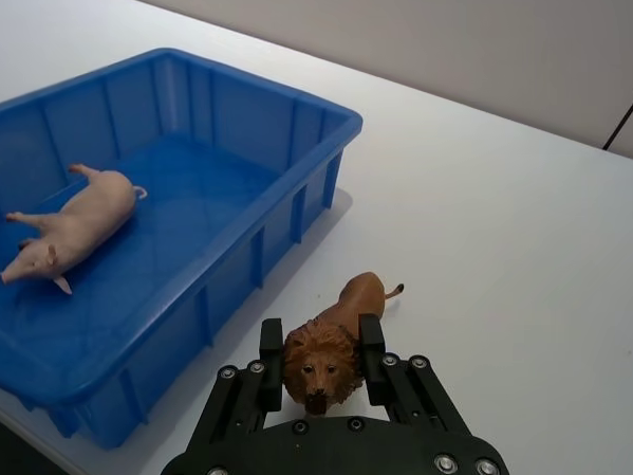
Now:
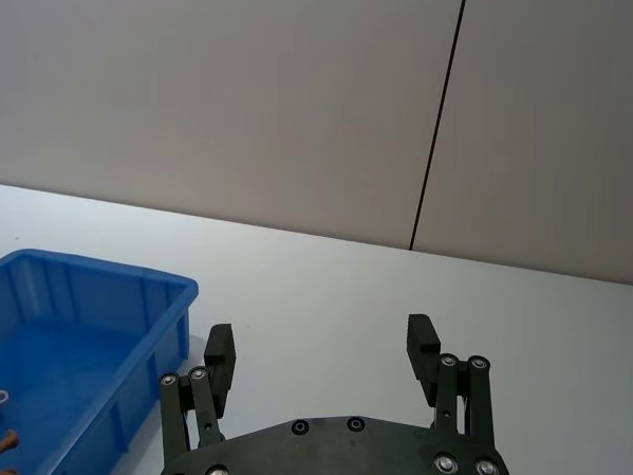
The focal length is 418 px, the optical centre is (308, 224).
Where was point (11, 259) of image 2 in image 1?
[154, 56]
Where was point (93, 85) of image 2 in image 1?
out of view
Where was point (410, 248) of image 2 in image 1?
[605, 147]
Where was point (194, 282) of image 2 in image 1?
[359, 116]
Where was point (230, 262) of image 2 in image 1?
[381, 120]
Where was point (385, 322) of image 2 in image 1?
[571, 223]
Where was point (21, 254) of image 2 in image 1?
[165, 52]
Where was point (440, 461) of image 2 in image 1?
on the gripper
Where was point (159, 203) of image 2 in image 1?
[303, 45]
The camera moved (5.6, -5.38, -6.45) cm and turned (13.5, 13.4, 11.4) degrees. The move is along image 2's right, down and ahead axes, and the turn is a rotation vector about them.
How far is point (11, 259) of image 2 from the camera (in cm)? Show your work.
Match in image 1: (154, 56)
Lens distortion: small
Corrected for the turn = (154, 56) rotated by (-13.5, -13.4, -11.4) degrees = (20, 193)
Parallax in y = 193 − 259 = -66 px
Pixels from centre = 193 − 224 = -31 px
Depth = (focal length × move down − pixels from centre × move ahead) ÷ parallax = (418 × (-5.38) − (-31) × (-6.45)) ÷ (-66) = (-2248.84 − 199.95) ÷ (-66) = -2448.79 ÷ (-66) = 37.1 cm
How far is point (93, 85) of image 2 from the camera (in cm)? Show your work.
Match in image 1: out of view, so can't triangulate
Depth by eye ≈ 56.9 cm
